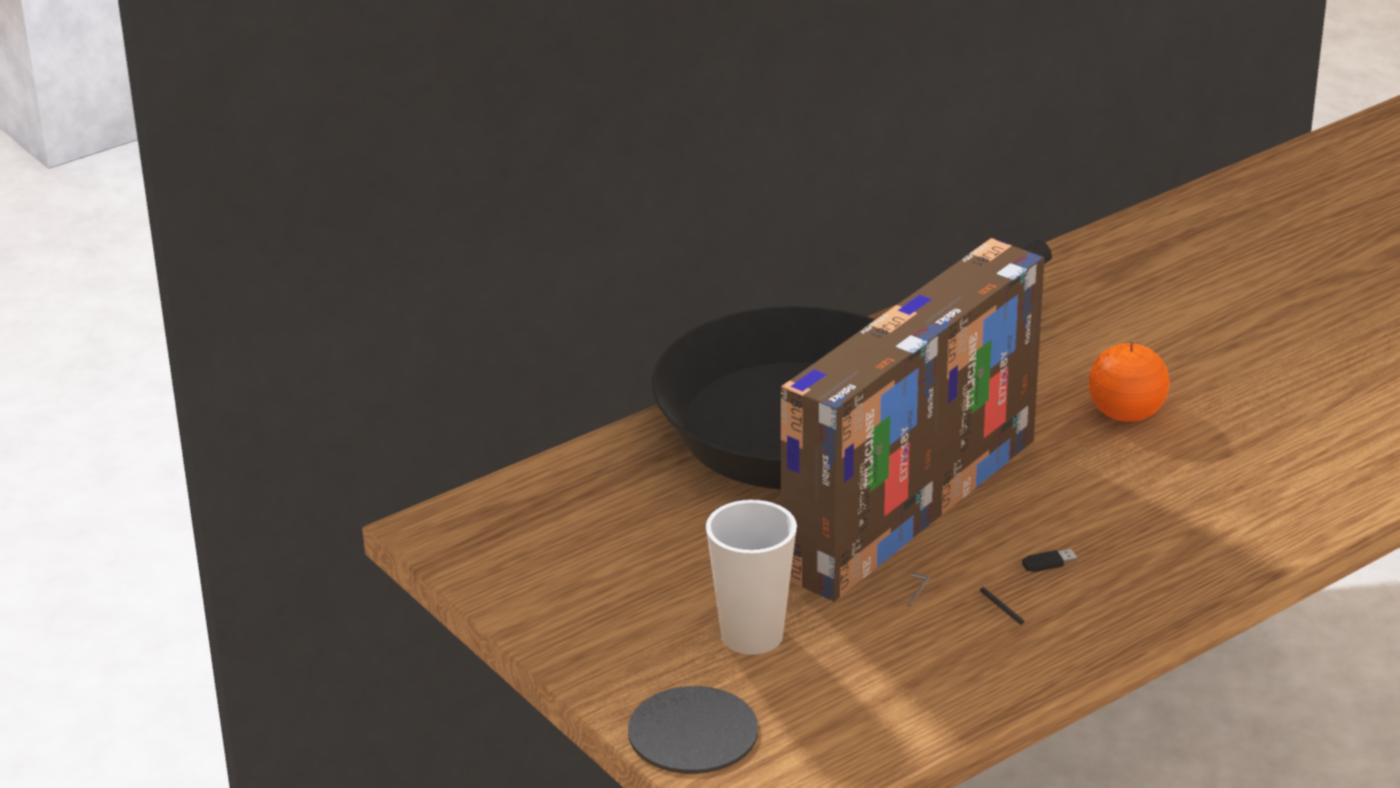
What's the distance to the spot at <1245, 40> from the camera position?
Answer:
3.12 metres.
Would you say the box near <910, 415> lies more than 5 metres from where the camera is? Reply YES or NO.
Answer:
NO.
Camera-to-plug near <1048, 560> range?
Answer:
2.17 metres.
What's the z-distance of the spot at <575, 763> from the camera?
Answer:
2.97 metres.
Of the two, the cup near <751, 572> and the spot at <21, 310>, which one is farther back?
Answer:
The spot at <21, 310>.
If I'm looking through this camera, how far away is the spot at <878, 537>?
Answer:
2.16 metres.
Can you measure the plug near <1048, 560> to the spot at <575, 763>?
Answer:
0.93 metres.
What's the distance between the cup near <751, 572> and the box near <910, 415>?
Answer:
0.20 metres.
